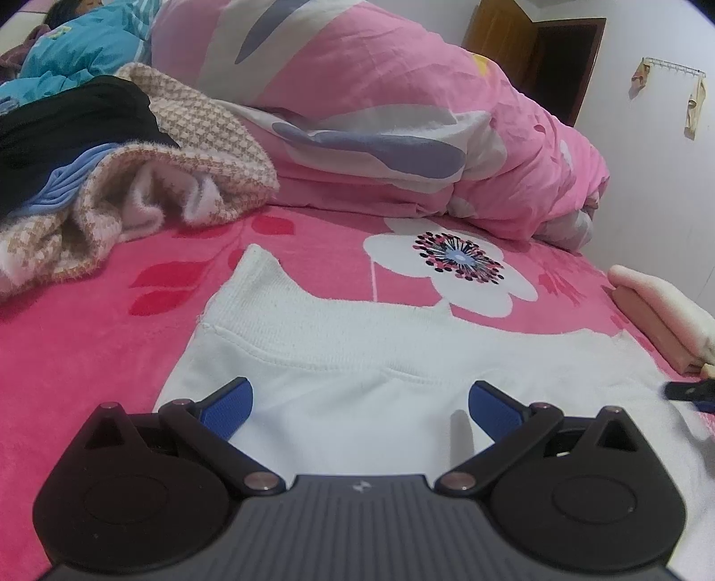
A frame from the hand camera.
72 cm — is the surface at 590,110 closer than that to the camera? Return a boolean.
False
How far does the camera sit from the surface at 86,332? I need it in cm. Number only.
13.9
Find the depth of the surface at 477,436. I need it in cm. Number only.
14.8
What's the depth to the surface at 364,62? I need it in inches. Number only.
11.9
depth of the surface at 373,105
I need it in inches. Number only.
13.0
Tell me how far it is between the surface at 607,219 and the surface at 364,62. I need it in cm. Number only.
174.9
